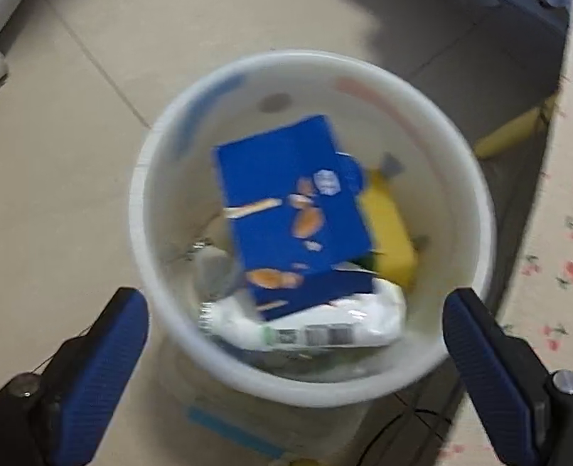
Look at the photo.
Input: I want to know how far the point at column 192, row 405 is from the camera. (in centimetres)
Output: 33.9 centimeters
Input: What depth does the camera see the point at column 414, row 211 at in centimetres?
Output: 28.2 centimeters
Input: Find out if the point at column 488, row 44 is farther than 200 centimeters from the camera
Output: No
